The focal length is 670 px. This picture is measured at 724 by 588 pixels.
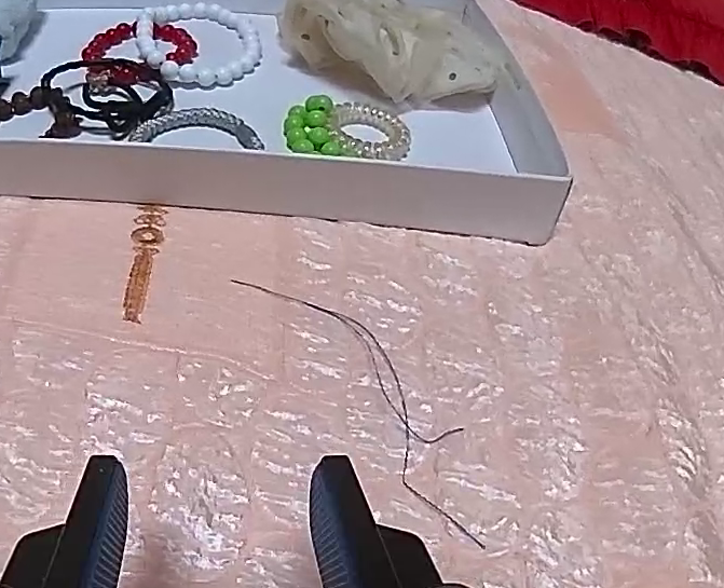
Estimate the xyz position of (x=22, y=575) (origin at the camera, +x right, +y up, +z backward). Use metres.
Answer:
(-0.044, -0.039, -0.076)

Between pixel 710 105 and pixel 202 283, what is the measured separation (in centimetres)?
41.6

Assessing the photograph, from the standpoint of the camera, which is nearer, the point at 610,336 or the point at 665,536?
the point at 665,536

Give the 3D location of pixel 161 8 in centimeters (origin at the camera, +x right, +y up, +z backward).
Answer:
(-11.5, 17.7, -36.7)

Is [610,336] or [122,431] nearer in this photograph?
[122,431]

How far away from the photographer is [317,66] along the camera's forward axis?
1.126ft

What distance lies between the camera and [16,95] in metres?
0.279

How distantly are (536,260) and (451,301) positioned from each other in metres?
0.051

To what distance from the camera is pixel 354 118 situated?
0.314 m

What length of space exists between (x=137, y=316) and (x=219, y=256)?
0.041m

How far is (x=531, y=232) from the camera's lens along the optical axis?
275mm

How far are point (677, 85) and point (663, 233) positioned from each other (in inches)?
8.62

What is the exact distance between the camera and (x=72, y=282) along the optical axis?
0.219m

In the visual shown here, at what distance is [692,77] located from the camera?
47.7cm

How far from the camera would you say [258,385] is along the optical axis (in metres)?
0.203

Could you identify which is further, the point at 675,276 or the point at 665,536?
the point at 675,276

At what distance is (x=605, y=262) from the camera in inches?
10.93

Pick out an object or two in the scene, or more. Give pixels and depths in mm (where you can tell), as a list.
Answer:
- white bead bracelet (218, 40)
- shallow white tray (180, 191): 252 mm
- thin dark thread (379, 364)
- green bead bracelet (310, 126)
- pink quilted bedspread (202, 364): 204 mm
- cream scrunchie (391, 40): 324 mm
